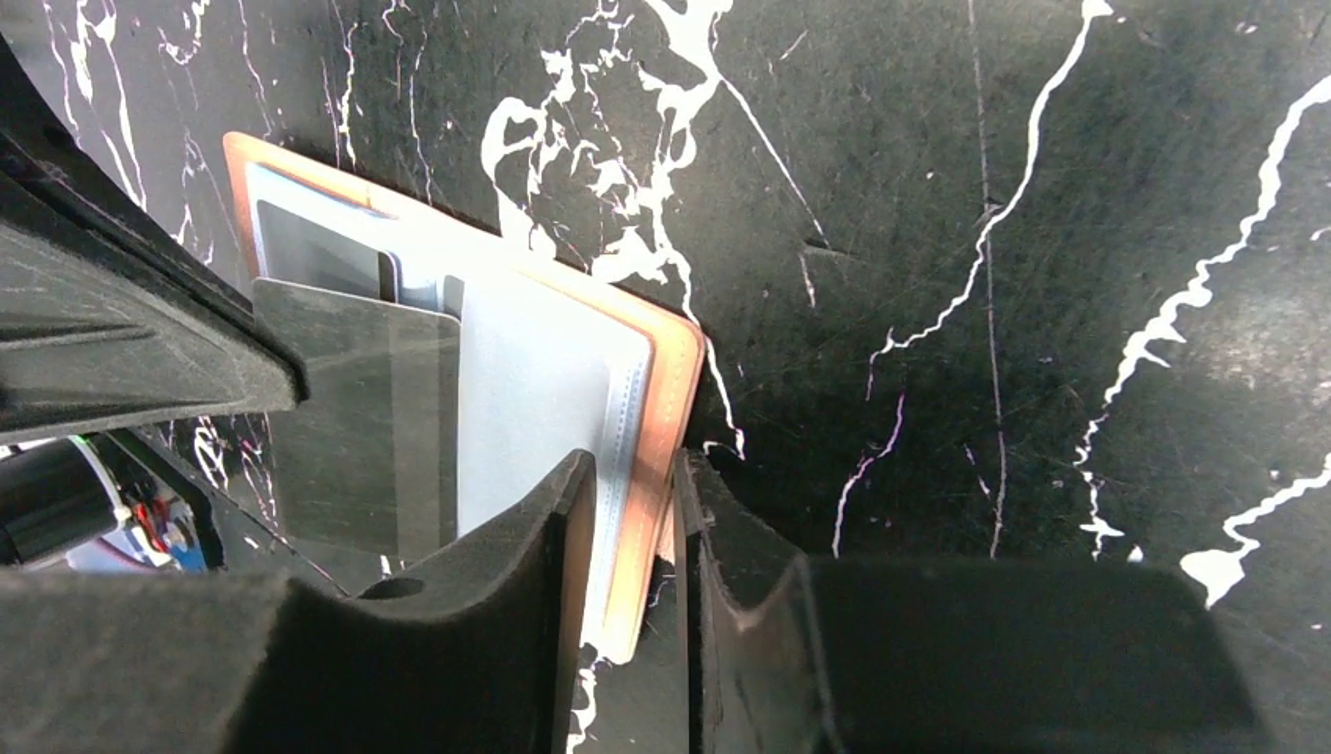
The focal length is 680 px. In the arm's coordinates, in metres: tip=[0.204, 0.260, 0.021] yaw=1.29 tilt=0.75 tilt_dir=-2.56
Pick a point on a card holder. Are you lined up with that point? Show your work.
Card holder: pixel (550, 377)
Where the gripper would land if it went straight down: (642, 456)
Offset right in the picture ≈ -0.026 m
Offset up in the picture ≈ 0.013 m
Picture right, in the arm's axes = (cos(yaw), sin(yaw)) = (cos(1.29), sin(1.29)) = (0.277, 0.961)
Picture up, in the arm's axes = (-sin(yaw), cos(yaw)) = (-0.961, 0.277)
Move = offset right * picture right + offset up * picture up = -0.026 * (0.277, 0.961) + 0.013 * (-0.961, 0.277) = (-0.020, -0.021) m
Goal = tip + move = (0.204, 0.260) + (-0.020, -0.021) = (0.184, 0.239) m
Length of the move = sqrt((-0.020)^2 + (-0.021)^2) = 0.029 m
Lined up (within 0.02 m)? 0.029 >= 0.02, so no
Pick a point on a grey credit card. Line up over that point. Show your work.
Grey credit card: pixel (361, 424)
Where the gripper would land if it went straight down: (642, 456)
Offset right in the picture ≈ -0.082 m
Offset up in the picture ≈ -0.008 m (measured in the arm's xy plane; from this camera angle, the point appears above the landing spot)
Picture right, in the arm's axes = (cos(yaw), sin(yaw)) = (cos(1.29), sin(1.29)) = (0.277, 0.961)
Picture up, in the arm's axes = (-sin(yaw), cos(yaw)) = (-0.961, 0.277)
Move = offset right * picture right + offset up * picture up = -0.082 * (0.277, 0.961) + (-0.008) * (-0.961, 0.277) = (-0.015, -0.081) m
Goal = tip + move = (0.204, 0.260) + (-0.015, -0.081) = (0.189, 0.179) m
Length of the move = sqrt((-0.015)^2 + (-0.081)^2) = 0.082 m
Already lined up (within 0.02 m)? 0.082 >= 0.02, so no
